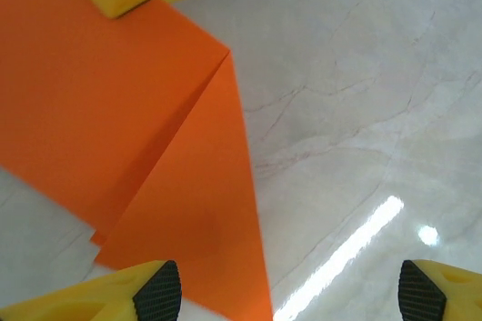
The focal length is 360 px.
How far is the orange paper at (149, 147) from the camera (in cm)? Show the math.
Actual size: about 9.8 cm
Edges: (93, 226), (223, 45)
Apparent size = sqrt((223 - 93)^2 + (226 - 45)^2) = 223 px
Depth = focal length * actual size / apparent size = 360 * 9.8 / 223 = 15.8 cm
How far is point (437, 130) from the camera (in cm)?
21.2
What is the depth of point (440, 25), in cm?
22.2
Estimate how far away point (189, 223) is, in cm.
15.1
